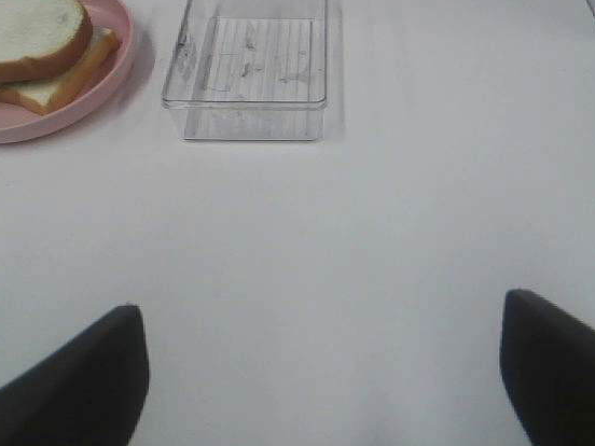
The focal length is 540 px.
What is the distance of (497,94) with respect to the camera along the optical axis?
48.3 cm

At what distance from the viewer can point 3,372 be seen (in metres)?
0.358

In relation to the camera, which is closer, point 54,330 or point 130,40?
point 54,330

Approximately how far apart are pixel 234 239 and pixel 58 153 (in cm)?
17.7

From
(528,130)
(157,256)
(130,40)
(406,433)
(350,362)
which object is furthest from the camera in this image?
(130,40)

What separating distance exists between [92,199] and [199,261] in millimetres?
108

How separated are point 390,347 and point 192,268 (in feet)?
0.493

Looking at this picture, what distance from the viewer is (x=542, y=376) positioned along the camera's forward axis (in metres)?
0.102

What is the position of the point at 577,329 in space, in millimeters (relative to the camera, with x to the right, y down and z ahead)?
(51, 19, 98)

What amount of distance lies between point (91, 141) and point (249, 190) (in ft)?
0.487

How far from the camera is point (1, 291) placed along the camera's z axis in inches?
15.38

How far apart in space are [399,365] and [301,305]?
2.99 inches

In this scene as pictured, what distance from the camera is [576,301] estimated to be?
370 mm

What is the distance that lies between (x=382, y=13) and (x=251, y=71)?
15.8 centimetres

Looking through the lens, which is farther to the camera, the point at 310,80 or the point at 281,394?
the point at 310,80

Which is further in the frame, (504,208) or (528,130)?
(528,130)

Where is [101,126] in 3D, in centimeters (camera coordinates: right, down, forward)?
(-17.1, -8.5, 47.6)

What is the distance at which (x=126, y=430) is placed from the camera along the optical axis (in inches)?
4.39

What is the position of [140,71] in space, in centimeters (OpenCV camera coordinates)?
(-14.9, -14.4, 51.4)

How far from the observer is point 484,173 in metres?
0.433

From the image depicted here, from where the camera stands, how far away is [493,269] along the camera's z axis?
0.385 metres

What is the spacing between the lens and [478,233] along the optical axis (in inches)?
15.83

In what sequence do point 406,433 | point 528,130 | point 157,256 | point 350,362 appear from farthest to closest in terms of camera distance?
1. point 528,130
2. point 157,256
3. point 350,362
4. point 406,433
